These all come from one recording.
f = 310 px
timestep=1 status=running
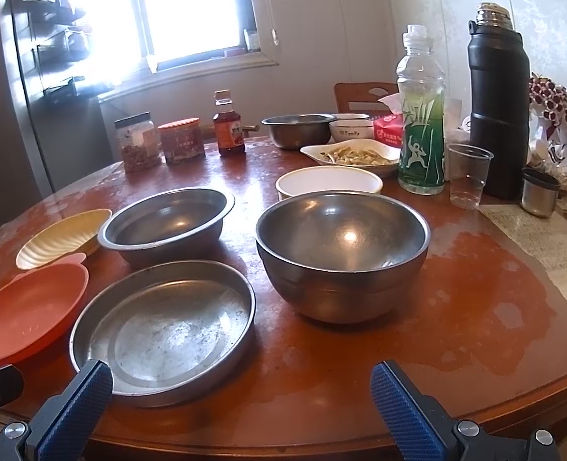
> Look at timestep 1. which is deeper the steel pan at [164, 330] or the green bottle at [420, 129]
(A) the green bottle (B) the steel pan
A
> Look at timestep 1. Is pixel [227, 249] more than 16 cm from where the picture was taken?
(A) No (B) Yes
B
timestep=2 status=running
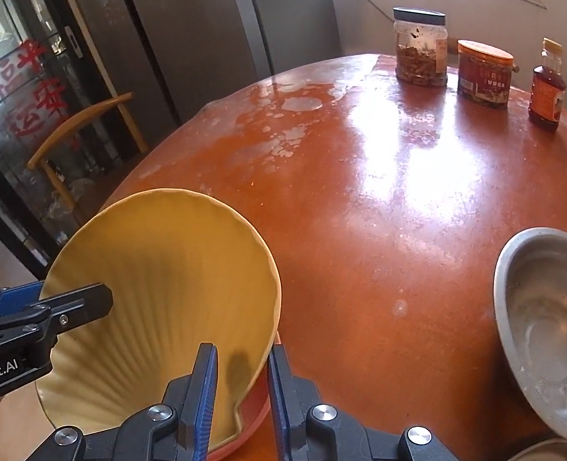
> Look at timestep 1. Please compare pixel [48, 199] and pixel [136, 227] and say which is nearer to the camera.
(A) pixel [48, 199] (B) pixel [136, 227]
B
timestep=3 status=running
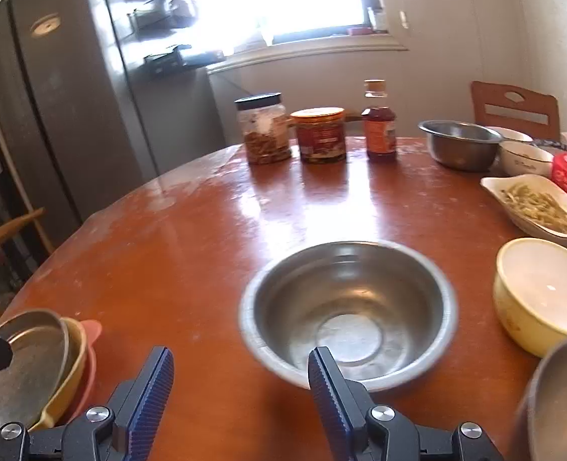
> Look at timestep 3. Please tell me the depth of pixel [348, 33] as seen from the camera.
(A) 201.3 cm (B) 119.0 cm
B
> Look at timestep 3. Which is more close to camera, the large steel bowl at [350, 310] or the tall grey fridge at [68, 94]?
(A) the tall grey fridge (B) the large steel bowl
B
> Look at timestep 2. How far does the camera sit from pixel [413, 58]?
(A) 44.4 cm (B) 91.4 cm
A
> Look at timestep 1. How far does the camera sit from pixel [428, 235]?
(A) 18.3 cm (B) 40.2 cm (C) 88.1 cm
A
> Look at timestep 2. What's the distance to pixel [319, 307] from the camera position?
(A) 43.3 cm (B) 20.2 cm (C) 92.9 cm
B
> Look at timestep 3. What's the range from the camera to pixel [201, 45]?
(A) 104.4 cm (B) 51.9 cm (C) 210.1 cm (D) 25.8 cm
A
